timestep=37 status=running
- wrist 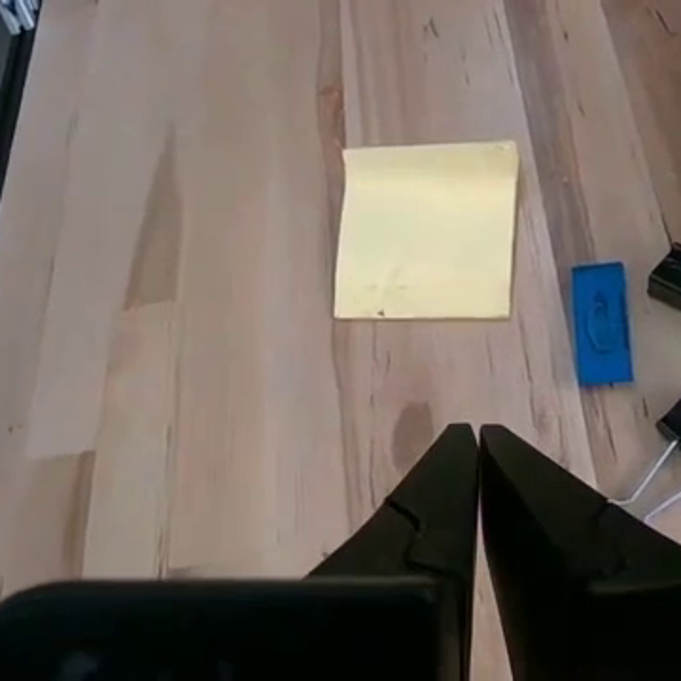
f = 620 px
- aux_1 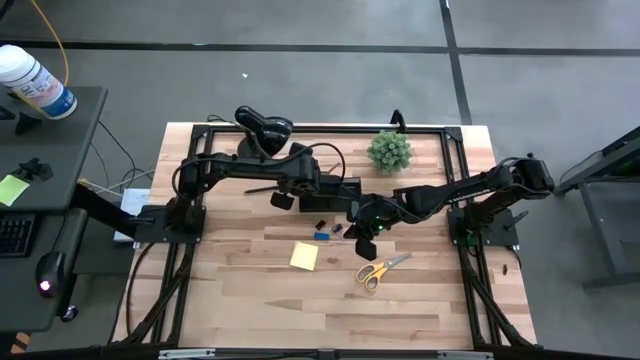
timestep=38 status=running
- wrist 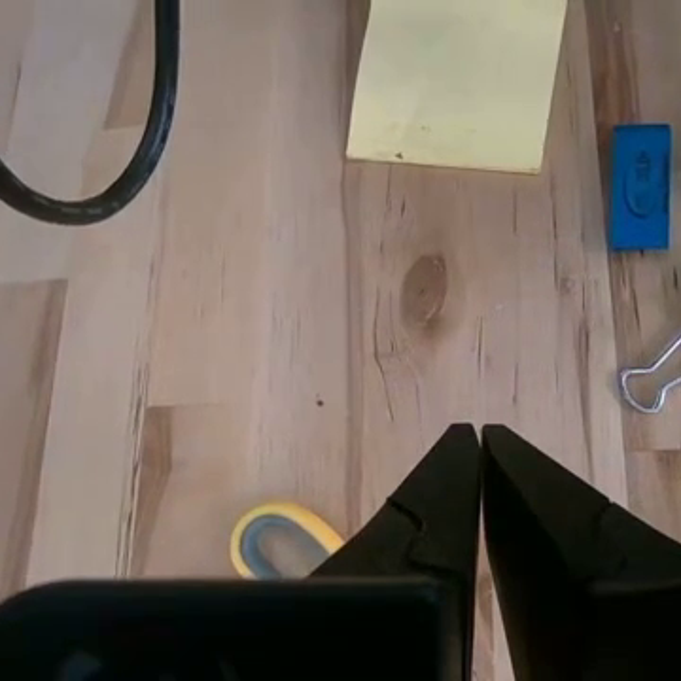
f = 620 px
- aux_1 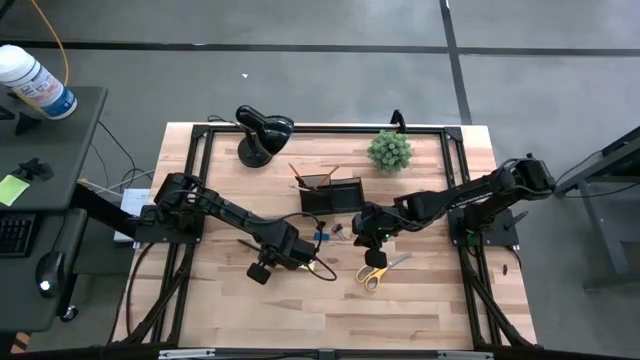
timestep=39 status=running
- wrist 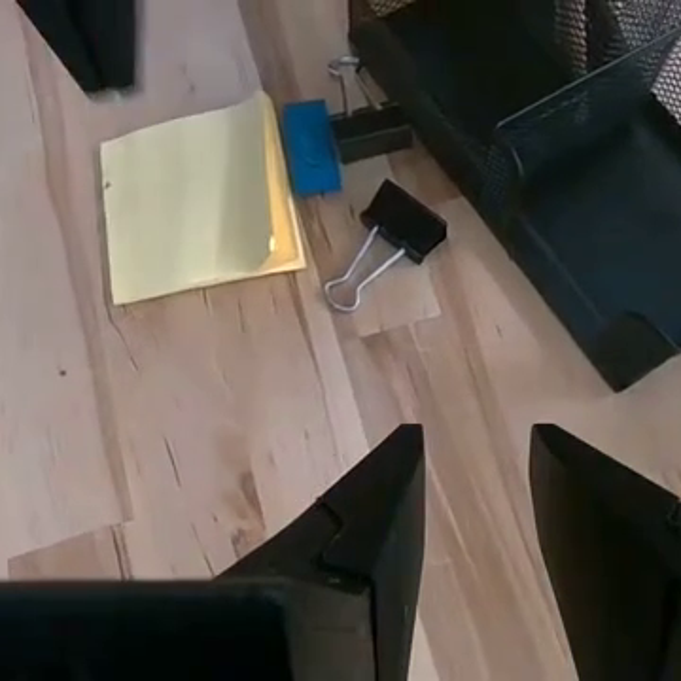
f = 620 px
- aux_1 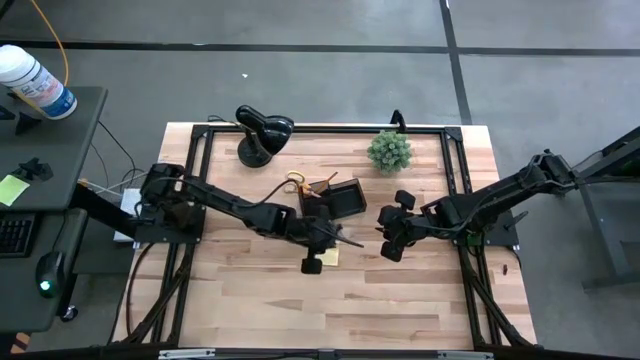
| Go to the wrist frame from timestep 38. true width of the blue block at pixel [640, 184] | 1.9 centimeters. |
